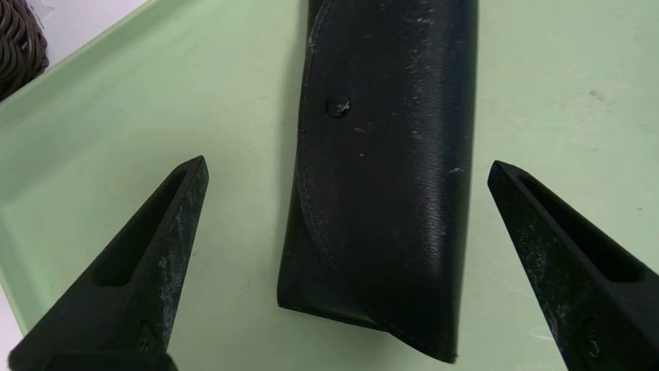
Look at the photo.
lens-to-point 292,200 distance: 15.2 cm
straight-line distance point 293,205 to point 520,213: 8.0 cm
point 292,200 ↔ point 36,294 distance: 14.1 cm
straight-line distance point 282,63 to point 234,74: 2.5 cm
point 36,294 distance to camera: 18.0 cm
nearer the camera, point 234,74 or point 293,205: point 293,205
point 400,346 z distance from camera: 15.9 cm
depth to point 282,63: 18.0 cm
